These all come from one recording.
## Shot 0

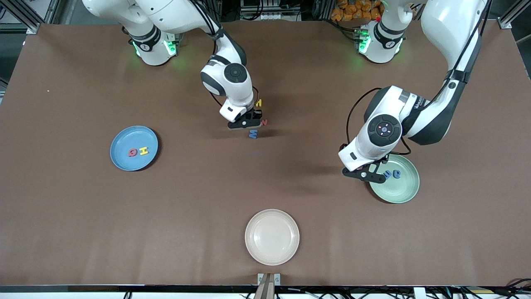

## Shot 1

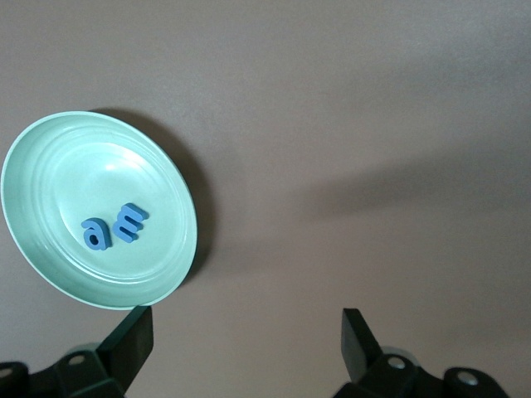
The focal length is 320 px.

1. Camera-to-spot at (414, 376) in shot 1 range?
9.9 cm.
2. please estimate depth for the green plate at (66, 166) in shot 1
31.4 cm.
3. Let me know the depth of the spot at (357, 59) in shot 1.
25.3 cm.
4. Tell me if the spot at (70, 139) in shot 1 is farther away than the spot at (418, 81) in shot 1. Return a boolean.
True
